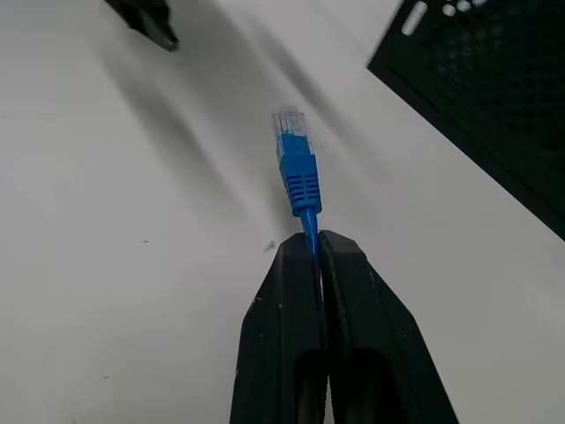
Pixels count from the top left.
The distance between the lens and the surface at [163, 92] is 180 mm.
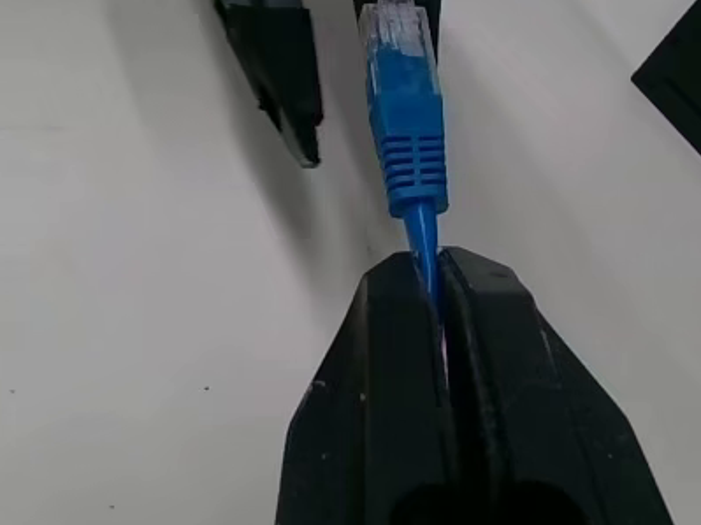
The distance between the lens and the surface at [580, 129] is 229 mm.
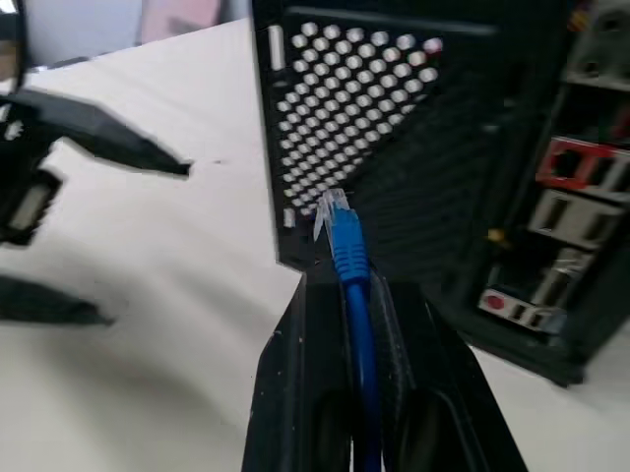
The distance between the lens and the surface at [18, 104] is 162 mm.
